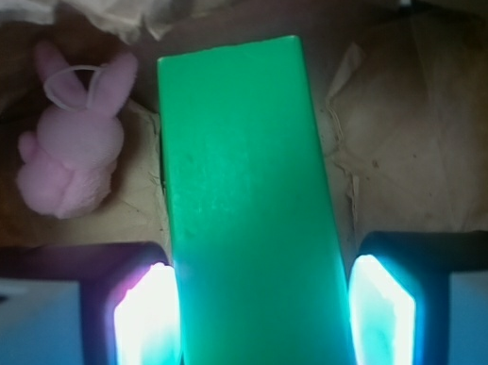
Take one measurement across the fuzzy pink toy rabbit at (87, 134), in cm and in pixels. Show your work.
Real span ≈ 3.8 cm
Endpoints: (37, 125), (123, 141)
Span in the image = √((123 - 37)² + (141 - 125)²) = 87 px
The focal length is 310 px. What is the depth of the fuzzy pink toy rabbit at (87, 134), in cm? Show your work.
Distance = focal length · real span / span in the image = 310 · 3.8 / 87 = 13.5 cm
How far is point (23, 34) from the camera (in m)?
0.113
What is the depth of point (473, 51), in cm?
14.3
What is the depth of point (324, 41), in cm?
16.0
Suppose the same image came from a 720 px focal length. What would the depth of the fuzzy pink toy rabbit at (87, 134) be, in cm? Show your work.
Distance = focal length · real span / span in the image = 720 · 3.8 / 87 = 31.4 cm
